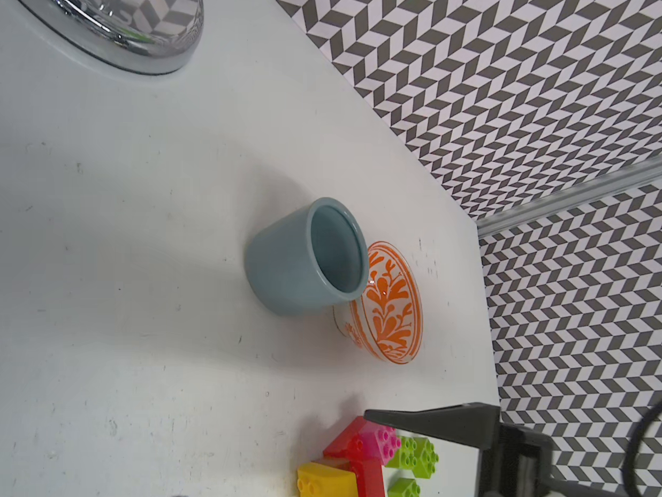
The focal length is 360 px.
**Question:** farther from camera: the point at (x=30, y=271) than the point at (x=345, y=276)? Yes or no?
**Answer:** No.

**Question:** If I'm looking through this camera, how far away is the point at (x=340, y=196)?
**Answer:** ~0.459 m.

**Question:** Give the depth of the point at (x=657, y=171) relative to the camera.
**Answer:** ~0.734 m.

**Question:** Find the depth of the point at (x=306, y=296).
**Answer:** ~0.271 m.

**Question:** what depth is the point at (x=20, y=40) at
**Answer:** ~0.223 m.

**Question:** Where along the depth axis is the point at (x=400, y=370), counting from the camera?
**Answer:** ~0.458 m.

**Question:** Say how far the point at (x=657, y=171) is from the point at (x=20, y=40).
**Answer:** ~0.951 m.

